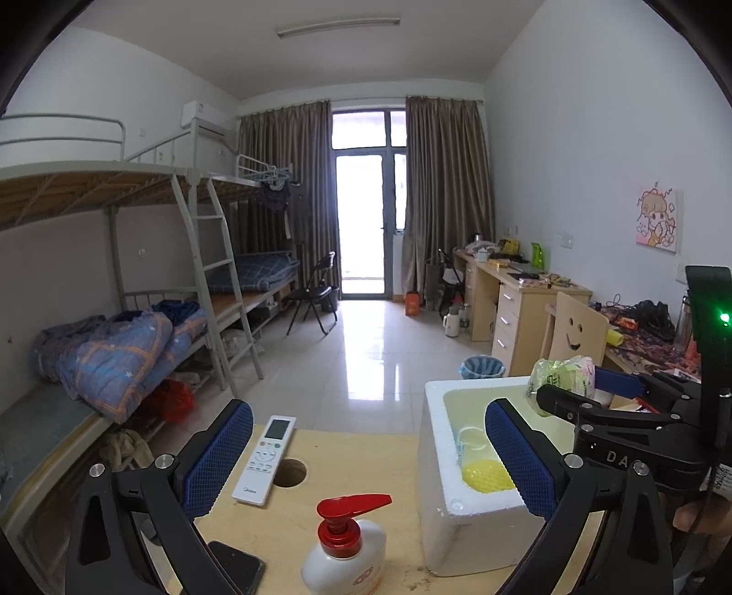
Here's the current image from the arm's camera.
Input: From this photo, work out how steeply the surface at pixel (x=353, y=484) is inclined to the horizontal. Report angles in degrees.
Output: 0°
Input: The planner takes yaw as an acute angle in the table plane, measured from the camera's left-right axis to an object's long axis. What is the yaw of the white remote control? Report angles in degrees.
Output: 85°
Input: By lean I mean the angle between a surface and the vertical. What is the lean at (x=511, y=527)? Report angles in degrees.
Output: 2°
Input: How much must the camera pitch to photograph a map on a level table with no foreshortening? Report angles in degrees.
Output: 73°
